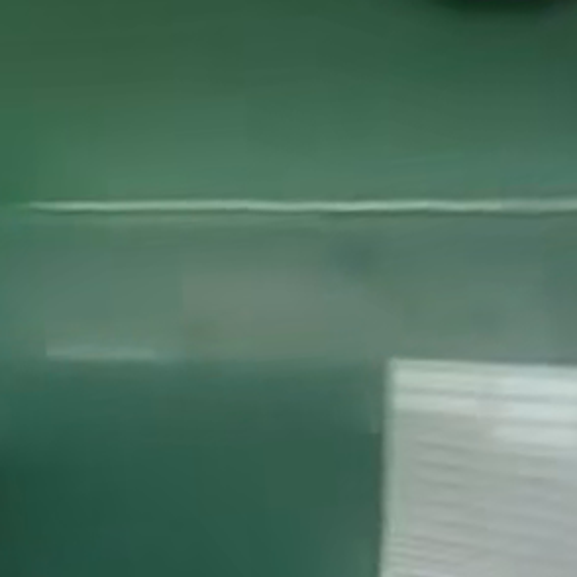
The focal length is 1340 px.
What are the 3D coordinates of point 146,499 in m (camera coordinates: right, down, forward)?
(-0.045, 0.066, 0.416)

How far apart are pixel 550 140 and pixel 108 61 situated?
29.9cm

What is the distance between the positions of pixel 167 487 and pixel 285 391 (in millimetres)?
48

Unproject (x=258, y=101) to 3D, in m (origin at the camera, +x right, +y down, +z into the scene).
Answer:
(-0.021, -0.124, 0.905)

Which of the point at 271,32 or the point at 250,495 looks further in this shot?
the point at 271,32

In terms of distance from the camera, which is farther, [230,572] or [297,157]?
[297,157]

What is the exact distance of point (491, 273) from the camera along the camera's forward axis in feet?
1.40

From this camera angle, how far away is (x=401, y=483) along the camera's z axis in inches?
15.39

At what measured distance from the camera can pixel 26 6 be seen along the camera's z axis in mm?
902

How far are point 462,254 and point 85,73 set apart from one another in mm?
542

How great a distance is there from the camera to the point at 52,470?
42.2 cm

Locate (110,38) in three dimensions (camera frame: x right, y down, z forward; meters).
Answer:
(-0.120, -0.168, 0.911)

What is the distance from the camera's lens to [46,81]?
35.95 inches

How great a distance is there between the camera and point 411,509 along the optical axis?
15.46 inches

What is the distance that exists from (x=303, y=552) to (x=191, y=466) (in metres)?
0.04

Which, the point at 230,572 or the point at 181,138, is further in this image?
the point at 181,138

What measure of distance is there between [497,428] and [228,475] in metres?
0.09

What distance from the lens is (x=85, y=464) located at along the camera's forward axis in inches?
16.53

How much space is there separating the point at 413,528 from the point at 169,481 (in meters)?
0.08

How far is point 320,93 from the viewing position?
0.89m

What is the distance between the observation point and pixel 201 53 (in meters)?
0.91
